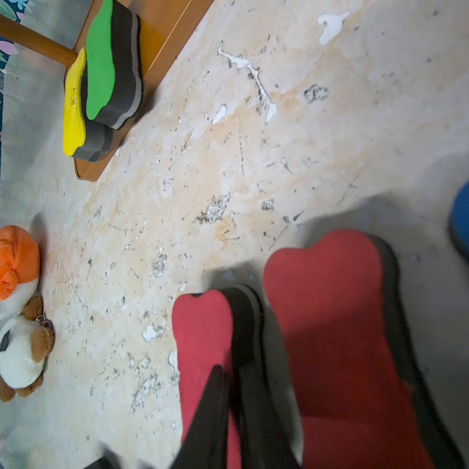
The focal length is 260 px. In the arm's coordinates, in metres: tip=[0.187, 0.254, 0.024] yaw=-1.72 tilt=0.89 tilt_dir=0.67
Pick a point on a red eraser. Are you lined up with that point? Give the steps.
Red eraser: pixel (199, 337)
Where the gripper would land, going straight down: (259, 361)
Gap right in the picture ≈ -0.012 m
Gap up in the picture ≈ 0.011 m
Picture right, in the arm's axes = (cos(yaw), sin(yaw)) = (cos(-1.72), sin(-1.72)) = (-0.149, -0.989)
Picture up, in the arm's axes = (-sin(yaw), cos(yaw)) = (0.989, -0.149)
Move = gap right * picture right + gap up * picture up = -0.012 * (-0.149, -0.989) + 0.011 * (0.989, -0.149) = (0.013, 0.010) m
Target = tip + move = (0.187, 0.254) + (0.013, 0.010) = (0.200, 0.264) m
Distance to move = sqrt(0.013^2 + 0.010^2) = 0.016 m
Lined up (within 0.02 m)? 0.016 < 0.02, so yes
